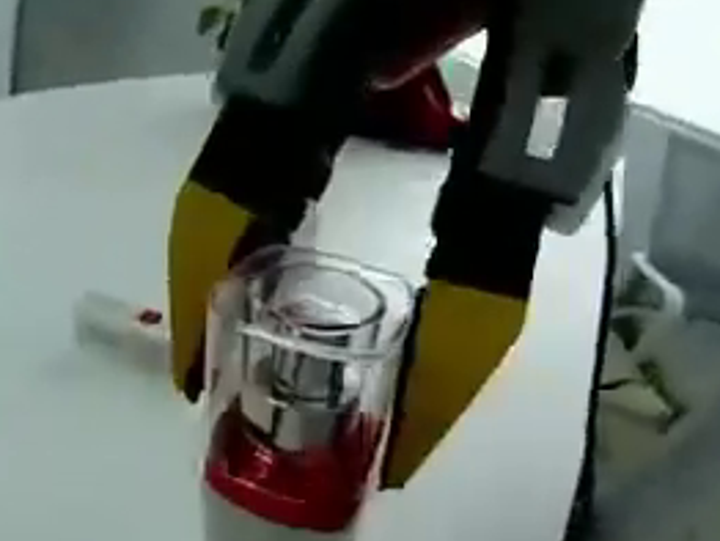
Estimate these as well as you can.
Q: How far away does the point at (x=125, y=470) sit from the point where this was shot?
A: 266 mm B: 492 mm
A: A: 266 mm
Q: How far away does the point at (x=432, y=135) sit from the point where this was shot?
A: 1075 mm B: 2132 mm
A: A: 1075 mm
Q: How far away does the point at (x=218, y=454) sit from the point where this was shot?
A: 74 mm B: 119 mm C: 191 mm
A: B: 119 mm
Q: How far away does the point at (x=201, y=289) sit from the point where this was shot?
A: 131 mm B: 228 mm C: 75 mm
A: A: 131 mm
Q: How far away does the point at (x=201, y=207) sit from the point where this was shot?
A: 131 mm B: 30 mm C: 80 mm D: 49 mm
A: A: 131 mm
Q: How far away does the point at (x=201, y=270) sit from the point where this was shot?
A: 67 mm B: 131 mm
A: B: 131 mm
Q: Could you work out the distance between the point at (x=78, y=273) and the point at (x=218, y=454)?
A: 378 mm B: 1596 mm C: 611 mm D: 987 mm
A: A: 378 mm
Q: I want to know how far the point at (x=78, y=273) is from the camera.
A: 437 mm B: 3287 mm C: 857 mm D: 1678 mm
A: A: 437 mm
